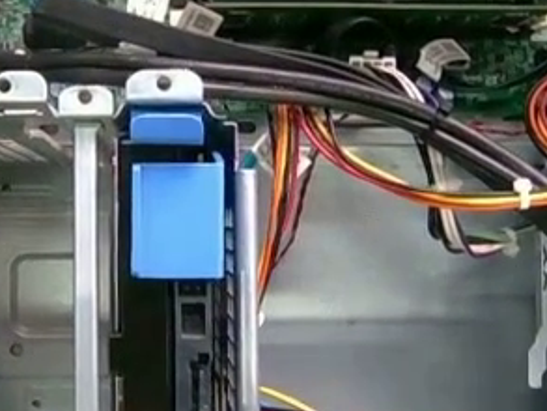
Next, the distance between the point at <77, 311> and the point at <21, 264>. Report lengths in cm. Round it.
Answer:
About 16 cm
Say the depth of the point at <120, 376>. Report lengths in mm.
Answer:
About 167 mm
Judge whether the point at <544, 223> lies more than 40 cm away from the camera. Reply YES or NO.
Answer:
NO
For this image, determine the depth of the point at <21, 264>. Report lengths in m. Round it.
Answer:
About 0.31 m
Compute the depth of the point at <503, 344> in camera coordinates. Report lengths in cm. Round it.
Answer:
About 34 cm
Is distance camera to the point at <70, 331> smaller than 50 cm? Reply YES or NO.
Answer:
YES
